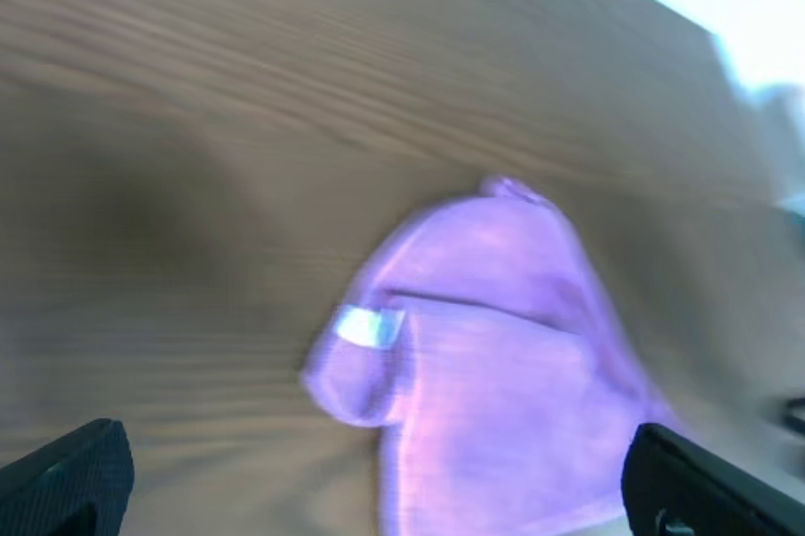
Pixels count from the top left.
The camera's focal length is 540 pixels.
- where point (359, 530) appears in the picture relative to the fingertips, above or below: Below
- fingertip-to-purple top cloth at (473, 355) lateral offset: Right: 65 mm
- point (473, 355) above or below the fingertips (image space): Above
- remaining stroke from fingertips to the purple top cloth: 214 mm
